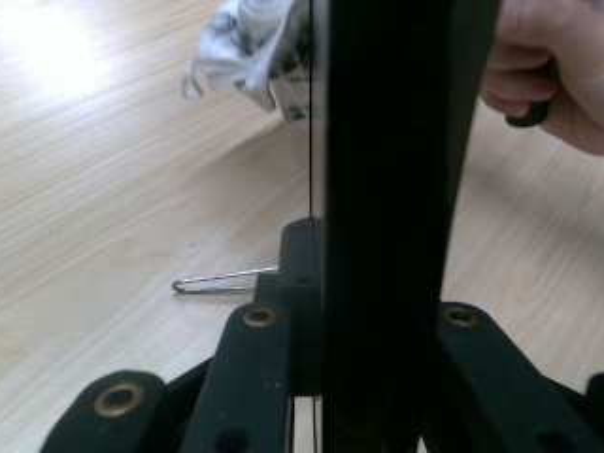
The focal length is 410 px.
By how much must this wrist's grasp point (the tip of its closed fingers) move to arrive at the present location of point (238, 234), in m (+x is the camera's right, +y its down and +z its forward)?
(-0.047, -0.002, 0.132)

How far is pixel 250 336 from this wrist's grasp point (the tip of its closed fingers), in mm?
48

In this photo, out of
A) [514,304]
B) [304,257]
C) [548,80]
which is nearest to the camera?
[304,257]

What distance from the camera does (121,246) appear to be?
0.228m

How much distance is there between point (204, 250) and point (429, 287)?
191 mm

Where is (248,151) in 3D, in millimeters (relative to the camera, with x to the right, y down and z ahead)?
(-37, -51, 282)

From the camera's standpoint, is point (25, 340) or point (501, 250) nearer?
point (25, 340)

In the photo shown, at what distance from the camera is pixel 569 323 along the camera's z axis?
251mm

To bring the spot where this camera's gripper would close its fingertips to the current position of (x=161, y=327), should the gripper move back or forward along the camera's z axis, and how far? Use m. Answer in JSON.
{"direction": "forward", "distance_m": 0.095}

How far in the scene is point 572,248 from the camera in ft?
0.933

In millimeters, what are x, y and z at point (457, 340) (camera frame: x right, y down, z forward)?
(26, 19, 70)

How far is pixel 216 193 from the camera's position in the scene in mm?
259

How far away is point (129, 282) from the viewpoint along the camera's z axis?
0.715 feet

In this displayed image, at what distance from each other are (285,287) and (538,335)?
0.710 ft

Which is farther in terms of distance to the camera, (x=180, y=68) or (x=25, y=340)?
(x=180, y=68)

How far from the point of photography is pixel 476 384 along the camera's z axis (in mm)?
59

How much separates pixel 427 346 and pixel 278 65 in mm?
177

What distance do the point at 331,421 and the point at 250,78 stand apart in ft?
0.587

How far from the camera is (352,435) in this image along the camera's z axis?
0.236ft

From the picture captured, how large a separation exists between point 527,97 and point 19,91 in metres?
0.321

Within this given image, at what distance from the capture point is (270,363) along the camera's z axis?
6.3 cm

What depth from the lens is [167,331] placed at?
8.19 inches

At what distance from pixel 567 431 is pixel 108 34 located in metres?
0.375

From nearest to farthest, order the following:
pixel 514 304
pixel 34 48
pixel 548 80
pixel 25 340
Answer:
1. pixel 25 340
2. pixel 548 80
3. pixel 514 304
4. pixel 34 48

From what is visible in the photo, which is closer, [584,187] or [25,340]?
[25,340]

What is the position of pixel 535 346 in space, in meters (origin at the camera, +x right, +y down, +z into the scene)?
(0.136, 0.070, 0.239)

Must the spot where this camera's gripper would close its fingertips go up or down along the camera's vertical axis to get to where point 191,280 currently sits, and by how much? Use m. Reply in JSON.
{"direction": "down", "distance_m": 0.022}
